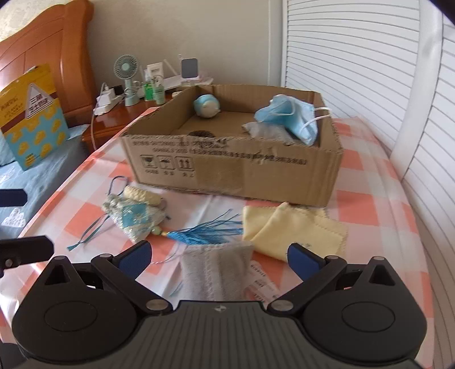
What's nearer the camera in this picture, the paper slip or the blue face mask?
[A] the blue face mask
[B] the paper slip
B
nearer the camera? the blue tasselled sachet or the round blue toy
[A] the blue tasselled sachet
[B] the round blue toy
A
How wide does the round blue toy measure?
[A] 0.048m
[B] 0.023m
A
